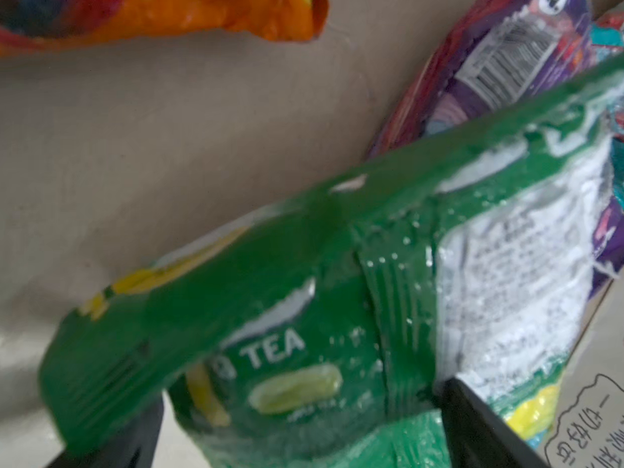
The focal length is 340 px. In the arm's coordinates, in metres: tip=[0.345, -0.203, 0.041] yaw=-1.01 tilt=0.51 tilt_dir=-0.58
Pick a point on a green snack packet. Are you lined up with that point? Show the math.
Green snack packet: at (412, 276)
Going straight down, the gripper lands at: (295, 399)
Offset right in the image ≈ 0.009 m
Offset up in the image ≈ 0.046 m
Image right, in the arm's axes = (cos(yaw), sin(yaw)) = (cos(-1.01), sin(-1.01)) = (0.532, -0.847)
Image up, in the arm's axes = (-sin(yaw), cos(yaw)) = (0.847, 0.532)
Move = offset right * image right + offset up * image up = 0.009 * (0.532, -0.847) + 0.046 * (0.847, 0.532) = (0.044, 0.017) m
New position = tip + move = (0.345, -0.203) + (0.044, 0.017) = (0.389, -0.186) m
Length of the move = sqrt(0.044^2 + 0.017^2) = 0.047 m
Lined up (within 0.02 m)? 0.047 >= 0.02, so no
